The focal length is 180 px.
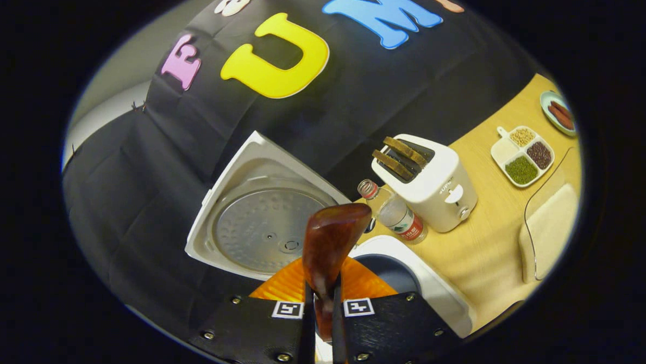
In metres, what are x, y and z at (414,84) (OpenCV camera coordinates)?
(0.263, -0.314, 0.371)

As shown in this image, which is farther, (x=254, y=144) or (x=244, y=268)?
(x=244, y=268)

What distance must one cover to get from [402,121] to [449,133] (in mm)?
174

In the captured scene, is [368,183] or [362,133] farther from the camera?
[362,133]

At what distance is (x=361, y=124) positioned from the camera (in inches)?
19.14

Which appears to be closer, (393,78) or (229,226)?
(229,226)

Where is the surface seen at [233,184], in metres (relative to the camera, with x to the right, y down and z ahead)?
(-0.097, 0.004, 0.172)

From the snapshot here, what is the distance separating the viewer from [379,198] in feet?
0.906

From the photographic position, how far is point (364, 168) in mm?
579

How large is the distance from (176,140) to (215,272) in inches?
32.51

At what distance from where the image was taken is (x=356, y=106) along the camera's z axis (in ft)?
1.488

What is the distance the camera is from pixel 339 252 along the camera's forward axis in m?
0.080

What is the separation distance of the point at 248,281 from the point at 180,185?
725mm

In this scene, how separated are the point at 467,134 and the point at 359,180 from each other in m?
0.429

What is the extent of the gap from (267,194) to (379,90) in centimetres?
43.6

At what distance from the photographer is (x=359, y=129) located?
19.72 inches

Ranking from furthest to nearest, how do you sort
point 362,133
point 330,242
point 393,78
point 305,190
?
point 362,133 > point 393,78 > point 305,190 > point 330,242

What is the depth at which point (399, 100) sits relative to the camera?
1.367ft

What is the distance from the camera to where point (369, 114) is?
1.516 ft

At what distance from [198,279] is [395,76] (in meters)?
1.339

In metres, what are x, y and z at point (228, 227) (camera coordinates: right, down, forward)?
(-0.116, 0.064, 0.188)

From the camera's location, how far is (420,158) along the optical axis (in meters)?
0.244

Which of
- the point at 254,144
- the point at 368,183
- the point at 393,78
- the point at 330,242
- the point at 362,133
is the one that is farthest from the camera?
the point at 362,133
